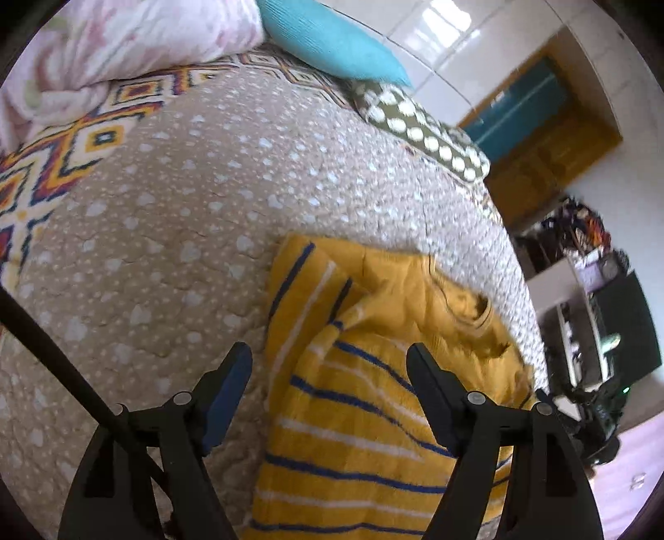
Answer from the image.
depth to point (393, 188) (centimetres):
37
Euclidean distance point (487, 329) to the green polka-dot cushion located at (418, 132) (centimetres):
44
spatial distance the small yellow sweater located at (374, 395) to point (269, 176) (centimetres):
22
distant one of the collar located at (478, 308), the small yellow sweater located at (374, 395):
collar
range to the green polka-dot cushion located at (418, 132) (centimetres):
49
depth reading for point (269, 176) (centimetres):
24
